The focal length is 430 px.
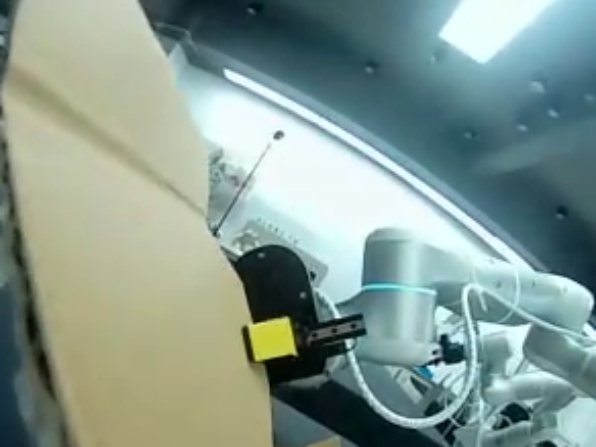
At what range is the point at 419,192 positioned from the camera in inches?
198.83

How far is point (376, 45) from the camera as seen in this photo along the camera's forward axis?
3936 mm

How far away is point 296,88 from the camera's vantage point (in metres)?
4.550

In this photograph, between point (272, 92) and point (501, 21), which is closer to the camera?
point (501, 21)

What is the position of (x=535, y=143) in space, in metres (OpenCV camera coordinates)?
(1.956, -0.767, 3.157)

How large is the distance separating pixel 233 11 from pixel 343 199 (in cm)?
253.5

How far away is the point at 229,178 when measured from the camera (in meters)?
4.878

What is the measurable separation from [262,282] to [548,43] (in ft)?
10.245

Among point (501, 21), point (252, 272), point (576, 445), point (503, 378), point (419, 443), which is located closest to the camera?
point (252, 272)

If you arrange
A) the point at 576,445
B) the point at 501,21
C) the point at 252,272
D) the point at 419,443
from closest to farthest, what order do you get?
the point at 252,272
the point at 419,443
the point at 501,21
the point at 576,445

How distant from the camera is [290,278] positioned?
35.4 centimetres

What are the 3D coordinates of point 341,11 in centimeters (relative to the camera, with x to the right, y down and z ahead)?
(45.3, -199.9, 365.3)

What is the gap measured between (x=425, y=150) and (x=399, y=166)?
362 mm

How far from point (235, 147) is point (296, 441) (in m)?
4.546

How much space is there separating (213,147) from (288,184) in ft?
3.160

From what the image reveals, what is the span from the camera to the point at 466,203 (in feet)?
15.274

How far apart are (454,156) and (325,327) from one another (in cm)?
475.8

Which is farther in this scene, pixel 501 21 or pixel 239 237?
pixel 239 237

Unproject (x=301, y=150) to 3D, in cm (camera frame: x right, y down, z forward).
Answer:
(4.9, -86.4, 499.6)

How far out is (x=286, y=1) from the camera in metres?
3.908

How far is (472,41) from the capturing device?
2075mm

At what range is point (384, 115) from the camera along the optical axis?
461.6 centimetres
